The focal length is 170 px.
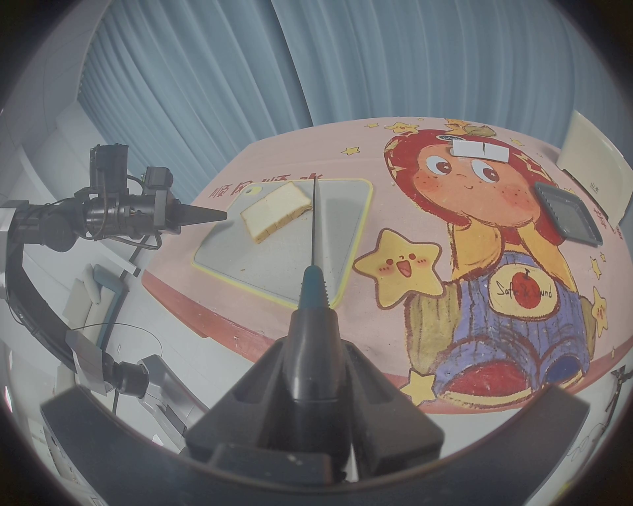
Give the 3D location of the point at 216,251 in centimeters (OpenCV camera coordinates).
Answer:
(-15.5, -0.2, 24.2)

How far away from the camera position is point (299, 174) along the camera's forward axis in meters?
0.299

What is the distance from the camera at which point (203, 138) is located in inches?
43.11

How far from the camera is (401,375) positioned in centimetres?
10.3

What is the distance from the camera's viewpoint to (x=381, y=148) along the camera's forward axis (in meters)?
0.283

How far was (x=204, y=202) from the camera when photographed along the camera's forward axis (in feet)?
1.227

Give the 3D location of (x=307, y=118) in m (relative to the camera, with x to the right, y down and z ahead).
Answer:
(-0.054, -0.784, 0.836)

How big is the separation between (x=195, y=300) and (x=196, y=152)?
1703 millimetres

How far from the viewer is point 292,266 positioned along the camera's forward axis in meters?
0.184

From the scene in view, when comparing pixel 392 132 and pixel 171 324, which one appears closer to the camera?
pixel 392 132

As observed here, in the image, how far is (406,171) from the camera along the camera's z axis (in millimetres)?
226

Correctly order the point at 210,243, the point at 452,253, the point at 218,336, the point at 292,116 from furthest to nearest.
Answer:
the point at 292,116
the point at 210,243
the point at 218,336
the point at 452,253

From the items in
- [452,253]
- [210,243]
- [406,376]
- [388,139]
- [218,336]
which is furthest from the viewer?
[388,139]

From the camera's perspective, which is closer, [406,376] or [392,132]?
[406,376]

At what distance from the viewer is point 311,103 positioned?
725 mm

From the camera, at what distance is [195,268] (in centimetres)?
23.8

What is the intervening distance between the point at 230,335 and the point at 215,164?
1.708 metres

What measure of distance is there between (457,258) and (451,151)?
0.232 meters

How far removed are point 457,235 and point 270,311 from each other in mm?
212

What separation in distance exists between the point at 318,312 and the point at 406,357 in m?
0.098

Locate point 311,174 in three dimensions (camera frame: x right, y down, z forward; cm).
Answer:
(-0.8, -14.0, 28.8)

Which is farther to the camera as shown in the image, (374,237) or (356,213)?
(356,213)

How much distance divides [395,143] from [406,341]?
34.1 centimetres
